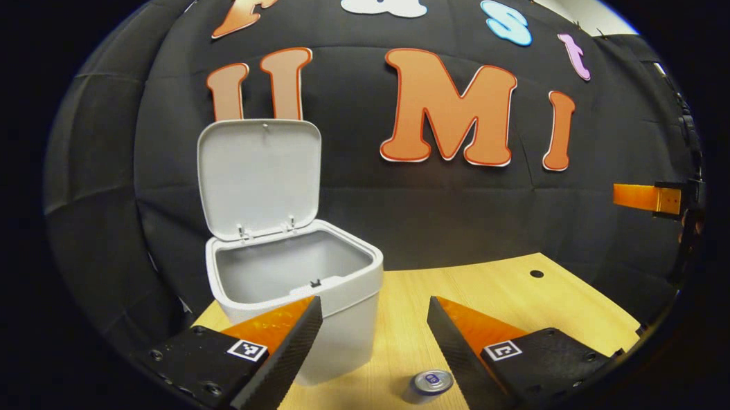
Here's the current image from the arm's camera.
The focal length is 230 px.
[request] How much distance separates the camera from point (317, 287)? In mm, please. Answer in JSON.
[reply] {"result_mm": 214}
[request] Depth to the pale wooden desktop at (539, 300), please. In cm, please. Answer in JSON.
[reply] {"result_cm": 39.7}
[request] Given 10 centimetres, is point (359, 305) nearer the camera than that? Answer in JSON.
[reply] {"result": false}
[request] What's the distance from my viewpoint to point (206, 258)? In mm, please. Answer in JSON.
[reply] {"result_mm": 235}
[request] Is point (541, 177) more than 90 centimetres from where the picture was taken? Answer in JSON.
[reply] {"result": false}
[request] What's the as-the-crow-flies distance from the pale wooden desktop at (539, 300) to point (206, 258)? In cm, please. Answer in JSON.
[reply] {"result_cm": 72.5}
